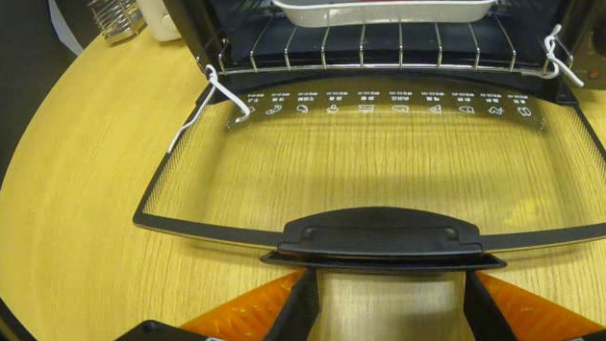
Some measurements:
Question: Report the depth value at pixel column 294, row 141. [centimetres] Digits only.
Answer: 20.2

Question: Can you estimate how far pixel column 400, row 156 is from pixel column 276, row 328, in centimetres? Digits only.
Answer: 13.0

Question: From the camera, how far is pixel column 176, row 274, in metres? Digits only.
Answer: 0.178

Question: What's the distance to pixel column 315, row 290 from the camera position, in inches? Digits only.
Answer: 5.8

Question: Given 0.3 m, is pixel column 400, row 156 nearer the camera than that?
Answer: yes

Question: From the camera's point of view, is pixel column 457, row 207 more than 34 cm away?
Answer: no

